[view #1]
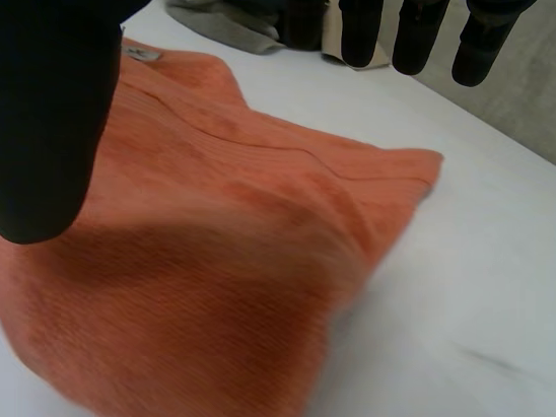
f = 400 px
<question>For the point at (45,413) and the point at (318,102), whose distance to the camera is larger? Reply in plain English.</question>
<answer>It would be the point at (318,102).</answer>
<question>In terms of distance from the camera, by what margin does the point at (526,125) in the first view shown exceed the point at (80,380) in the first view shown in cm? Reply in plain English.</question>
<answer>The point at (526,125) in the first view shown is farther by 50.1 cm.</answer>
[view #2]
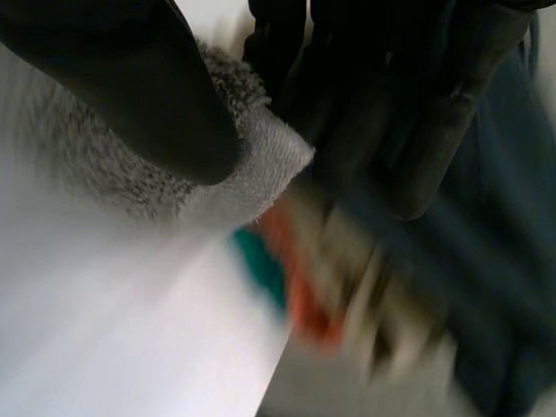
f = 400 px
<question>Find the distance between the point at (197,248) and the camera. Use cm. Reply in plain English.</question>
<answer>Estimated at 26.3 cm.</answer>
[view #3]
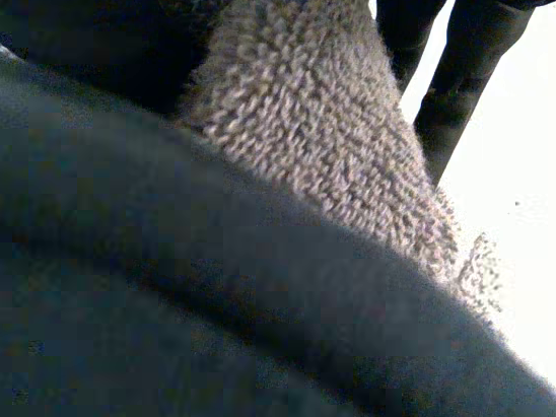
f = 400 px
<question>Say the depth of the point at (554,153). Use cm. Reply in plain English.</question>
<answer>I'd say 51.2 cm.</answer>
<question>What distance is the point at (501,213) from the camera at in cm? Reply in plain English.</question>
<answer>That's 50.6 cm.</answer>
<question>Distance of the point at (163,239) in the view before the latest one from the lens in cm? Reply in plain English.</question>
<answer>It's 24.1 cm away.</answer>
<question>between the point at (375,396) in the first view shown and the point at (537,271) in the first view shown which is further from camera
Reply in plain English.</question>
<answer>The point at (537,271) in the first view shown is farther.</answer>
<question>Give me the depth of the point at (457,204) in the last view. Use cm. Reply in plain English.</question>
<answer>52.0 cm from the camera.</answer>
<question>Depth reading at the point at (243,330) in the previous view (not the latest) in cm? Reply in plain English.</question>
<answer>28.5 cm.</answer>
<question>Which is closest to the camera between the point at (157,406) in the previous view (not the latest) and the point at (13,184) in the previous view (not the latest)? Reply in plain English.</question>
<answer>The point at (13,184) in the previous view (not the latest), it seems.</answer>
